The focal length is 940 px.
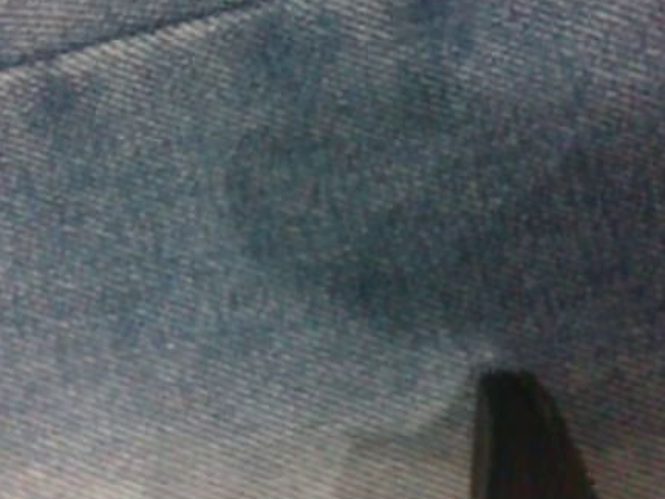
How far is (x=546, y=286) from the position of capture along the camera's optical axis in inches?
4.68

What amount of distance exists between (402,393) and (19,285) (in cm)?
5.2

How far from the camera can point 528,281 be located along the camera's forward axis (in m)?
0.119

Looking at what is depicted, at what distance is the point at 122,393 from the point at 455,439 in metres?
0.043

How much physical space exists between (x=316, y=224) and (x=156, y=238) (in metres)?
0.021

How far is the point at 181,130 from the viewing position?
0.121 m

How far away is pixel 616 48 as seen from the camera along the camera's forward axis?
0.375 feet

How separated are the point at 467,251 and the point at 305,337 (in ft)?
0.076

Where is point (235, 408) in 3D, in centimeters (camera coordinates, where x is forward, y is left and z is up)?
(12.2, 1.2, -2.0)

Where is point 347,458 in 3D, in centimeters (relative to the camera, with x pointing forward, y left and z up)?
(12.2, -0.2, -2.7)

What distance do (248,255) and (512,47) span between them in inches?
1.65

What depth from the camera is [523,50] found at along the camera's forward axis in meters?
0.116

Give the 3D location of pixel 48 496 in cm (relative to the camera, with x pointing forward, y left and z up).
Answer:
(12.3, 3.7, -3.2)

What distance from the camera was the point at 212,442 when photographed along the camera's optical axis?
12.2 centimetres

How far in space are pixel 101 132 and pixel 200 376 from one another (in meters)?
0.034

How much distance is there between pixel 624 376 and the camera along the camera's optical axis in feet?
0.392

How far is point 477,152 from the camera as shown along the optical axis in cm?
11.7

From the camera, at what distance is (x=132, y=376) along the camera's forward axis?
12.2 centimetres
